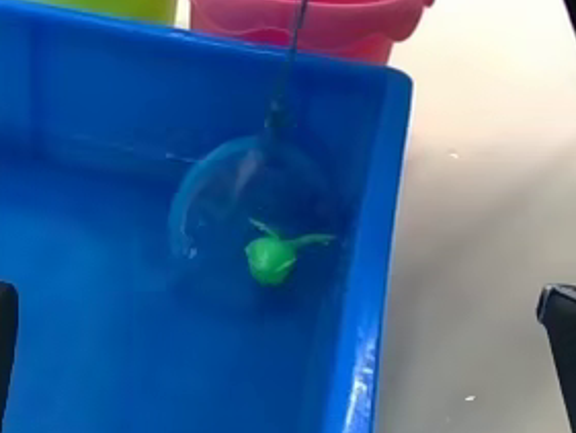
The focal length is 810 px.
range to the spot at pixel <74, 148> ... 34.2 centimetres.
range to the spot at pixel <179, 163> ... 33.5 centimetres.
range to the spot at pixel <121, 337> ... 27.2 centimetres.
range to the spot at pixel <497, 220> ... 39.0 centimetres.
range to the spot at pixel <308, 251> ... 31.9 centimetres.
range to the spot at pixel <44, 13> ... 32.0 centimetres.
